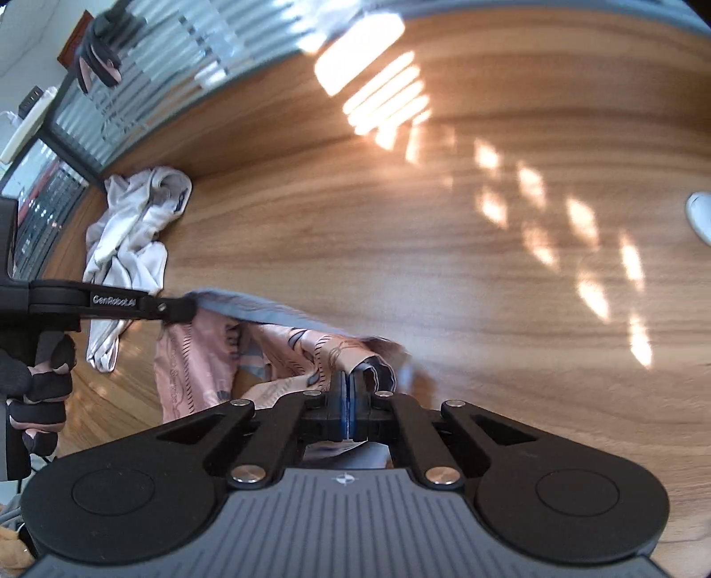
Input: Given the surface at 458,375 and the surface at 350,317, return the one farther from the camera.
Output: surface at 350,317
Input: What depth would a depth sensor at the camera report for the surface at 448,208 in centimetres? Just the number.
Output: 28
Input: For this image, is the camera closer to the surface at 584,154 or not, when compared with the surface at 549,345? Return a boolean.
Output: false
Input: What's the camera depth reading for the surface at 575,351 in centimetres? Just the number.
Output: 18
